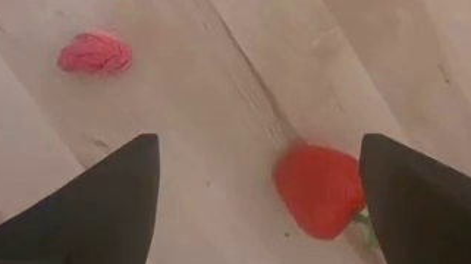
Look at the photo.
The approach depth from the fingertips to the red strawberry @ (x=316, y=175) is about 8.8 centimetres.
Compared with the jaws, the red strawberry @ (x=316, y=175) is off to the right.
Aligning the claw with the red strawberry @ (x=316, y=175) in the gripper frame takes 3.2 centimetres right and 6.5 centimetres down.
